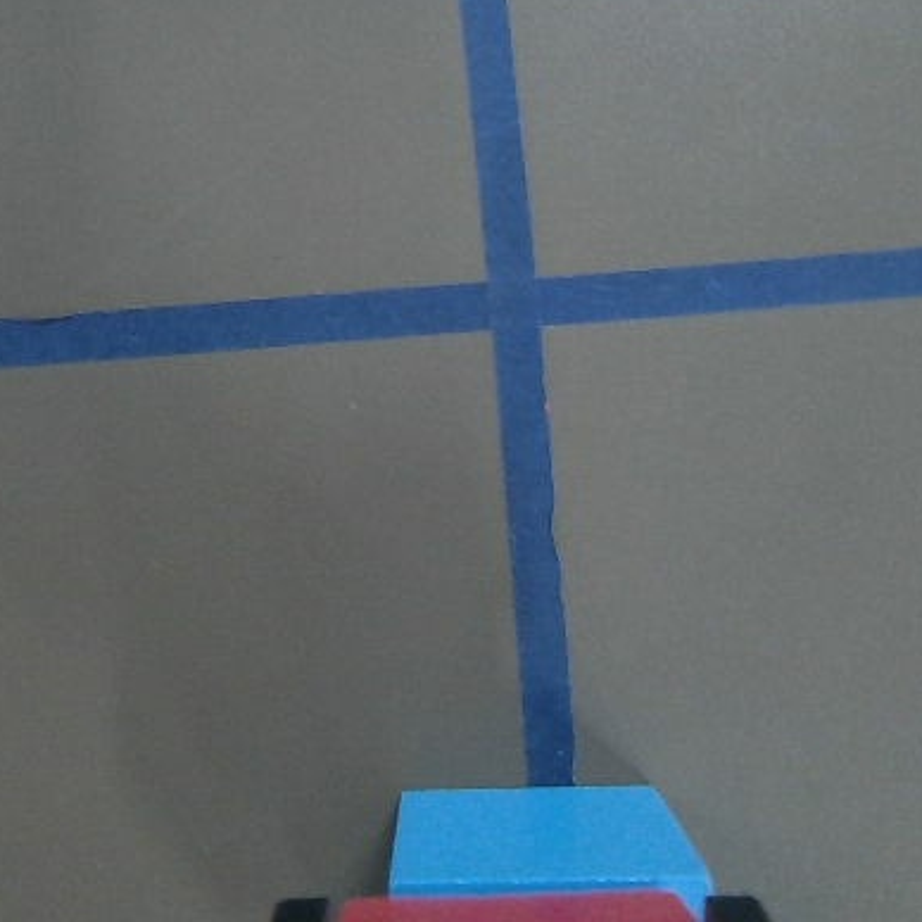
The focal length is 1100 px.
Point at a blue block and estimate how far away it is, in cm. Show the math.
Position in the image: (436, 844)
Opposite edges: (398, 832), (696, 853)
Span in the image = √((696 − 398)² + (853 − 832)²) = 299 px
Physical span ≈ 5.1 cm
Distance from the camera = focal length × physical span ÷ span in the image = 1100 × 5.1 ÷ 299 = 18.8 cm
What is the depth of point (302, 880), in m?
0.21
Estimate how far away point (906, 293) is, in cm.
22.4
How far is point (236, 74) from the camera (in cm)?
22.6
